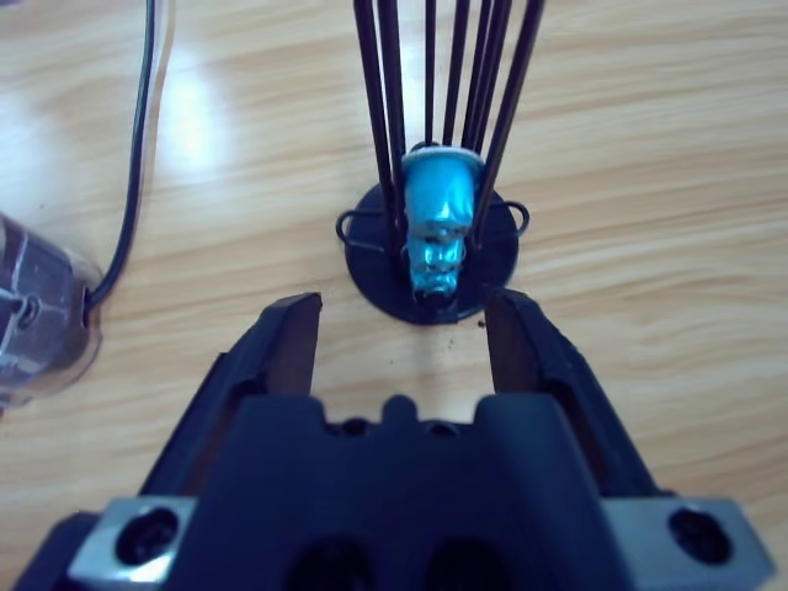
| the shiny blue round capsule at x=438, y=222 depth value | 13 cm |
